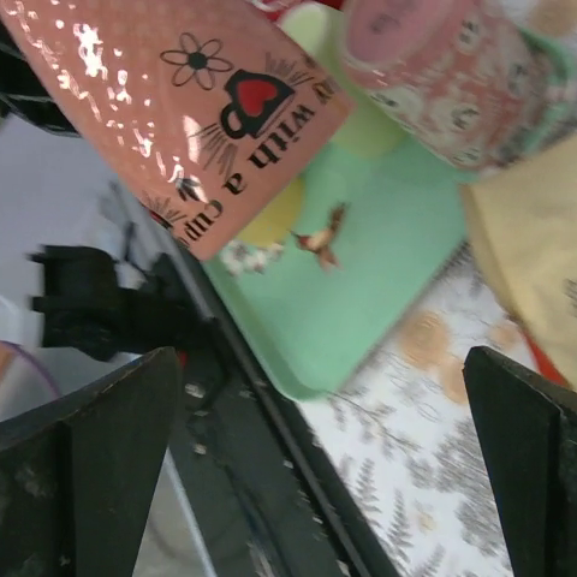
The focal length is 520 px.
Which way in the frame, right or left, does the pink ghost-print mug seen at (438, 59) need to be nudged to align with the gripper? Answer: Left.
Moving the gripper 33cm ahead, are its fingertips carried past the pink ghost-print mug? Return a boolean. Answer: True
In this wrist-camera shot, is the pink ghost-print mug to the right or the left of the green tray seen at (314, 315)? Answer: Right.
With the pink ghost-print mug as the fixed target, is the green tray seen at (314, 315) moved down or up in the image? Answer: Up.
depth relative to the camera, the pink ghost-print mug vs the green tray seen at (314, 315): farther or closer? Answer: Closer.
